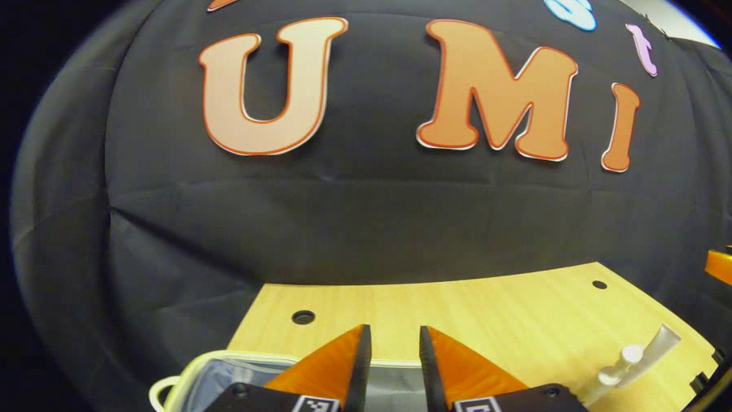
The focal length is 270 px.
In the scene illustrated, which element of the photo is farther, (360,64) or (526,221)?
(526,221)

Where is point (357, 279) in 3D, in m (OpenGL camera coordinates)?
(-0.012, -0.109, -0.327)

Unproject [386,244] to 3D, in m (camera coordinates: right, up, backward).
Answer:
(0.023, -0.050, -0.296)

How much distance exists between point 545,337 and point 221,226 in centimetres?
40.2

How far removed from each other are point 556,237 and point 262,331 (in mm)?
413

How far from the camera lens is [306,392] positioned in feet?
0.235

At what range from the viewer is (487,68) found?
0.651ft

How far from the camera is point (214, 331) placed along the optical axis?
0.997 ft

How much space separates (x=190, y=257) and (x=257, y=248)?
0.111 m

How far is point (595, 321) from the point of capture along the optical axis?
0.650 feet

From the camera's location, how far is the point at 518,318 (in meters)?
0.242

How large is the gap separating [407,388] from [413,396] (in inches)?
0.40

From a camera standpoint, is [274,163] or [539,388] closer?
[539,388]

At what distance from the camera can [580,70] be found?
18.5cm

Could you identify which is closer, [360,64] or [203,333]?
[360,64]

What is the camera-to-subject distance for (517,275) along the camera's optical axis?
333 mm

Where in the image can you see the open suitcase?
(202, 386)

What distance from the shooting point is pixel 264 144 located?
234 millimetres
